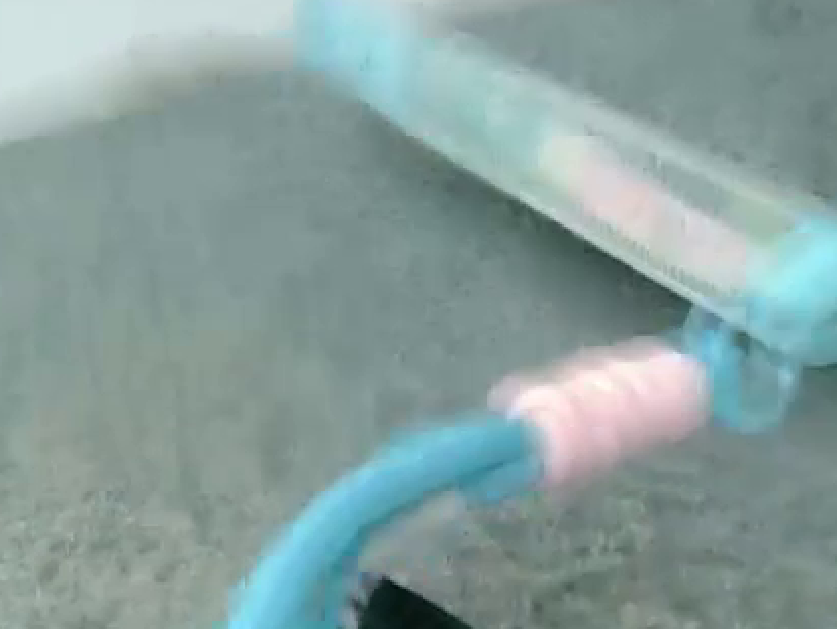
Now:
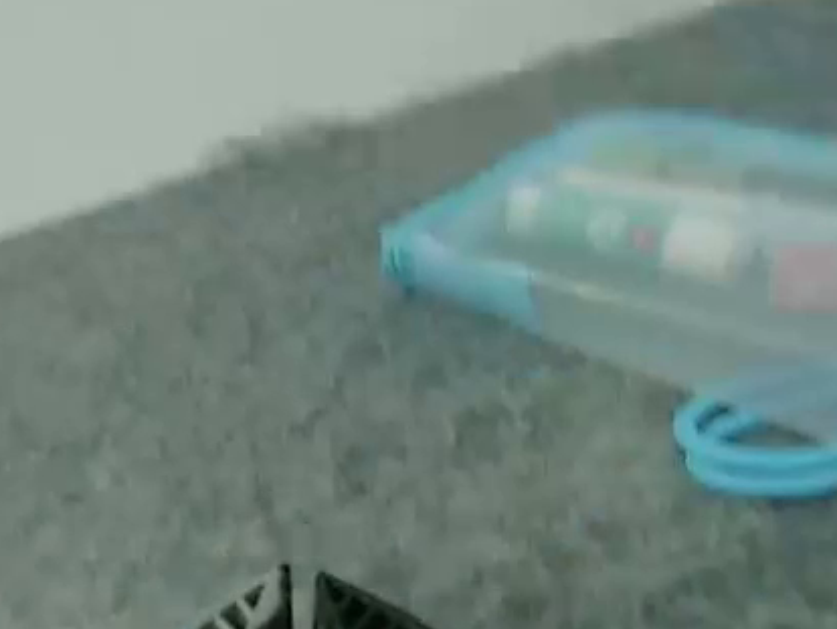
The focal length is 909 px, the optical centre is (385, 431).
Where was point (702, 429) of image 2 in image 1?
moved
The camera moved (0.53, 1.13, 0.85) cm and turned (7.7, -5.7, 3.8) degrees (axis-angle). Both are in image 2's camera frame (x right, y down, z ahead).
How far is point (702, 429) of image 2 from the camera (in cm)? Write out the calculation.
In image 1: it moved, so can't triangulate
Depth ≈ 26.2 cm
